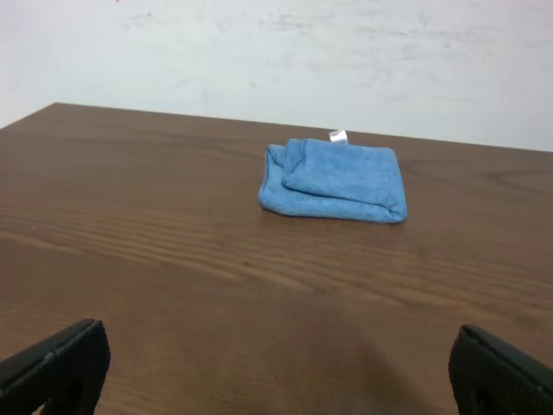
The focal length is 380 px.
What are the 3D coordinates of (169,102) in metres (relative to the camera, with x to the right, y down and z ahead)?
(-0.192, -0.190, 0.674)

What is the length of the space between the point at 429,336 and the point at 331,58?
443 millimetres

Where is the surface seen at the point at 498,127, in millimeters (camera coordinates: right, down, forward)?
(345, -125, 579)

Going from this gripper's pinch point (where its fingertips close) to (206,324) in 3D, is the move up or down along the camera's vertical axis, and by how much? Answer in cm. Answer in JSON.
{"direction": "down", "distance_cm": 5.7}

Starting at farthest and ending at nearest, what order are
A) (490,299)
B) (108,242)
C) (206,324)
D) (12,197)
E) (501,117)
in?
(501,117), (12,197), (108,242), (490,299), (206,324)

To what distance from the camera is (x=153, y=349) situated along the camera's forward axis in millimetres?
269

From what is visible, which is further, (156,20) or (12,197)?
(156,20)

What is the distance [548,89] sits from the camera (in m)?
0.536

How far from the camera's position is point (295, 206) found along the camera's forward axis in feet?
1.316

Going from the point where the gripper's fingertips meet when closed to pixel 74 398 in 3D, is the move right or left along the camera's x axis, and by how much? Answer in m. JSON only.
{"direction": "left", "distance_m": 0.044}

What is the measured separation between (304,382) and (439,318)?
0.405 ft

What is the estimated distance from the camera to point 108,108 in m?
0.682

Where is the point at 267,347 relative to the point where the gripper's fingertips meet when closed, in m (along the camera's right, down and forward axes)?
(-0.006, 0.068, 0.177)

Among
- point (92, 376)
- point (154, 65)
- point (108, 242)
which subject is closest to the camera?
point (92, 376)

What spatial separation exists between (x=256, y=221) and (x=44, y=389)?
332 millimetres

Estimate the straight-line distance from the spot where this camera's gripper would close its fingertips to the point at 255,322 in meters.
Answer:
0.204

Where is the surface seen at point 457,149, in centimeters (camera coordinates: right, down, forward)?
(27.1, -8.7, 55.7)

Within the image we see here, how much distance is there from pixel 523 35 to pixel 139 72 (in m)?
0.597

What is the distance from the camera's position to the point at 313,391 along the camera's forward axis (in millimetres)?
245

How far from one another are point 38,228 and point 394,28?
1.726ft

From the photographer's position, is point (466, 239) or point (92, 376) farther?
point (466, 239)

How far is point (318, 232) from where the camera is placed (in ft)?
1.271

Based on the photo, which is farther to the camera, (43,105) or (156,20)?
(43,105)

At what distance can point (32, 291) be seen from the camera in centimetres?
31.3

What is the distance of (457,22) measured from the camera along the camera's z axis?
51.8 cm

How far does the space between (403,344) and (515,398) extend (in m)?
0.222

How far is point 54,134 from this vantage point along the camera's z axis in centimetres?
58.8
